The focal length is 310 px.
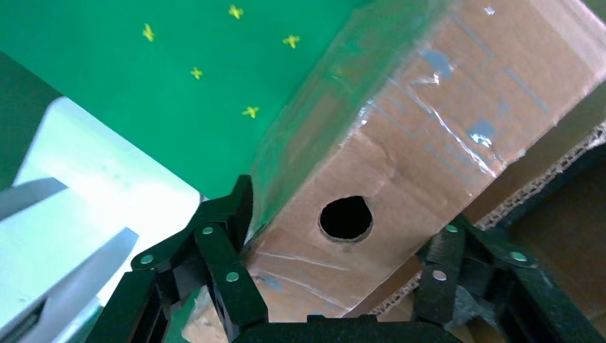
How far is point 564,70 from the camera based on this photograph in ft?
0.302

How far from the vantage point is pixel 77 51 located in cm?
32.7

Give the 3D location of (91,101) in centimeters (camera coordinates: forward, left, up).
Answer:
(34.9, 24.1, 8.3)

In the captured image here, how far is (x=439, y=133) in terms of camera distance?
0.099 meters

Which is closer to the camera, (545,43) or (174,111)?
(545,43)

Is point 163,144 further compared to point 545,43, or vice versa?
point 163,144

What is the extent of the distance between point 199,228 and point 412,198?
78 mm

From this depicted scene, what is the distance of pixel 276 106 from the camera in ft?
1.072

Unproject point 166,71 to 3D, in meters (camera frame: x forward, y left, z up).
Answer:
(0.325, 0.145, 0.108)

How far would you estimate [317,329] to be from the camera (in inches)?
2.76

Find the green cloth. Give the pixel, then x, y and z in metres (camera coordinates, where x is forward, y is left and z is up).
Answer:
(157, 93), at (0.336, 0.160, 0.088)

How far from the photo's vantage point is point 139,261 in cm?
9.7

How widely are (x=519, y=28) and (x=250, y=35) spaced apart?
0.846 ft

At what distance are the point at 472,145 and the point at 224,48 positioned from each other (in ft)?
0.895

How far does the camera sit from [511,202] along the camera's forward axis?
13.5 centimetres

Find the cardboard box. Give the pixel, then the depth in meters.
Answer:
(422, 143), 0.101 meters

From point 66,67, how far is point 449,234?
407 mm

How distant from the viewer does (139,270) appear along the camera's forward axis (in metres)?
0.093
